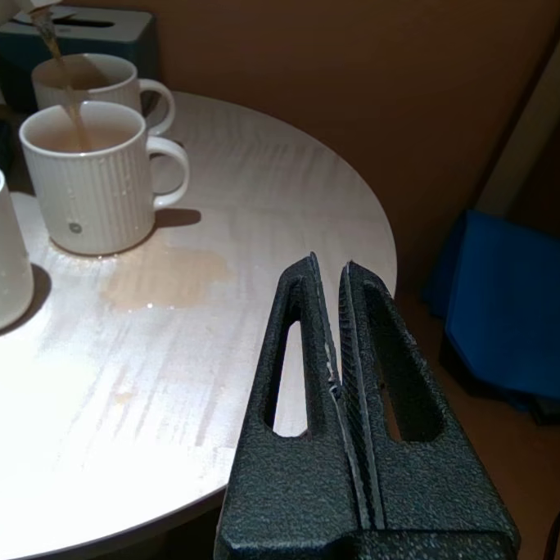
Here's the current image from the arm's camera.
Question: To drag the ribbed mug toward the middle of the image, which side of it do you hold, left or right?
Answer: Right.

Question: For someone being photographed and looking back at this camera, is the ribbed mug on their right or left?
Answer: Right.

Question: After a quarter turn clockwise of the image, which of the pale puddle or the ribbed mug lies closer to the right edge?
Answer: The ribbed mug.

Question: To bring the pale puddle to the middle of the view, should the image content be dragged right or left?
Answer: Right.

